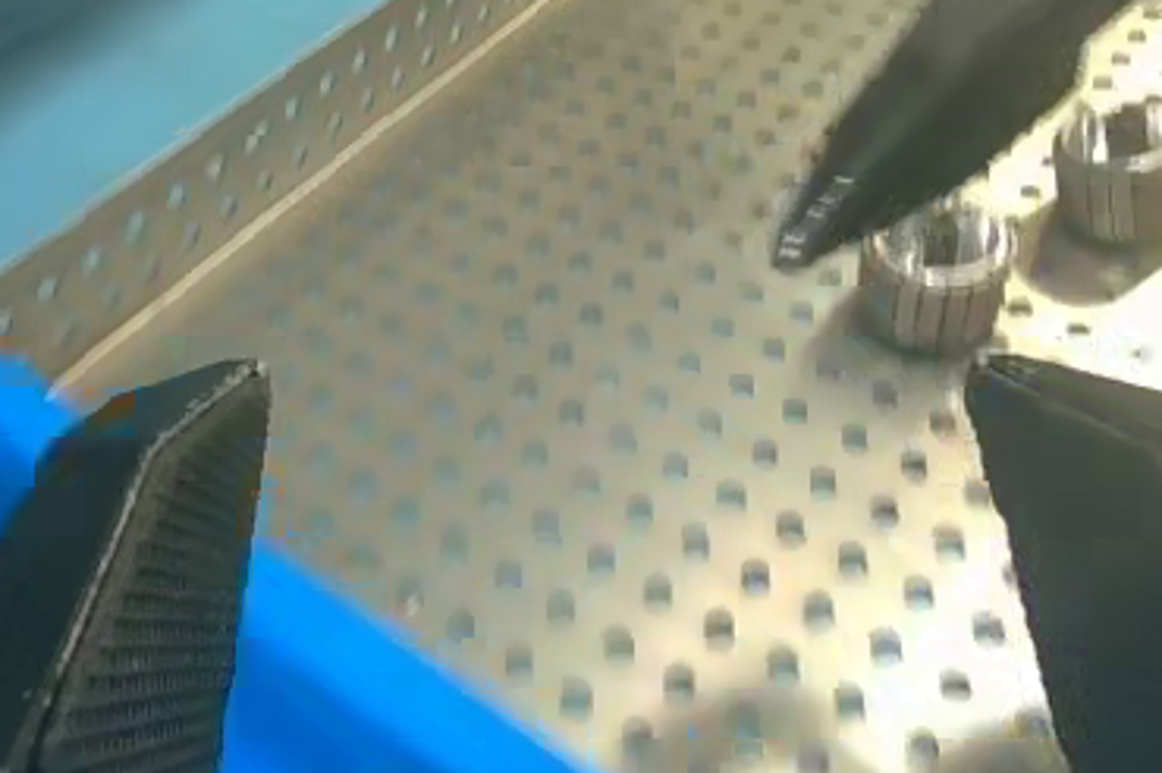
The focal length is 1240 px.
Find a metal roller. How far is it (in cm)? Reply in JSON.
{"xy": [937, 268], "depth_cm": 29.2}
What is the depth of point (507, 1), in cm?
43.4
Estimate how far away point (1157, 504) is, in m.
0.077
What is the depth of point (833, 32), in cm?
41.0
